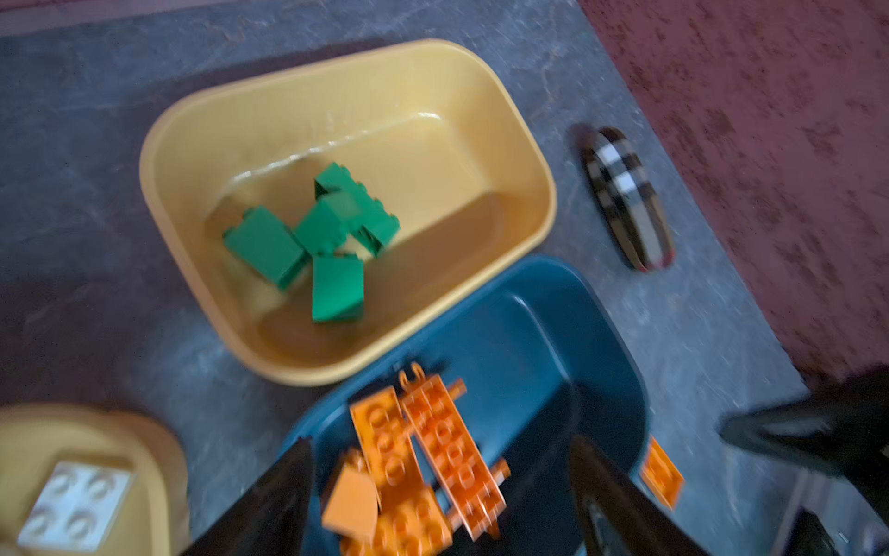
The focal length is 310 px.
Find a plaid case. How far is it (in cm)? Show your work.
Pixel: (625, 197)
Opposite edges: (596, 129), (656, 269)
Span in pixels = sqrt((656 - 596)**2 + (269 - 129)**2) = 152 px
Actual span ~ 15.4 cm
Distance from the camera = focal length * actual span / span in pixels = 310 * 15.4 / 152 = 31.4 cm
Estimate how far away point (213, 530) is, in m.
0.063
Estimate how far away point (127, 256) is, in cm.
19.4
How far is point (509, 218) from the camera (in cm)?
28.6
